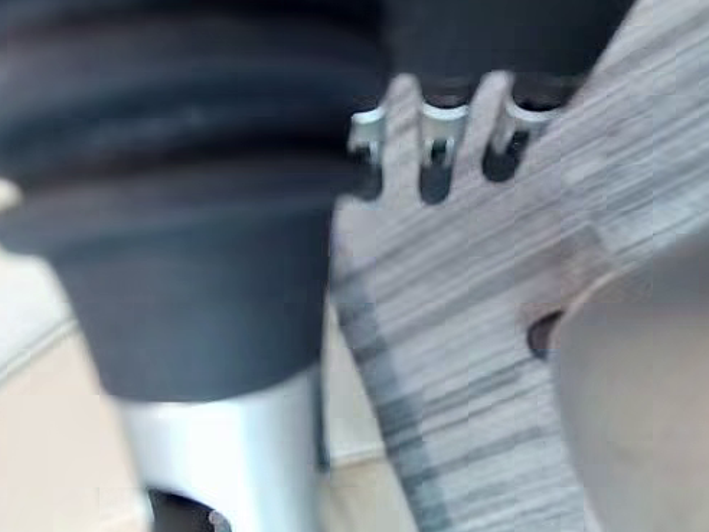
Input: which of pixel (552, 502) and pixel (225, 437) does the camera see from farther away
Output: Pixel (552, 502).
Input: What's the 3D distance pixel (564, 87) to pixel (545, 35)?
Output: Around 1.4 inches.
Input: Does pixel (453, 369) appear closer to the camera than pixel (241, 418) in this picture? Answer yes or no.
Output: No.
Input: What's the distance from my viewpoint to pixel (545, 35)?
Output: Around 2.5 inches.
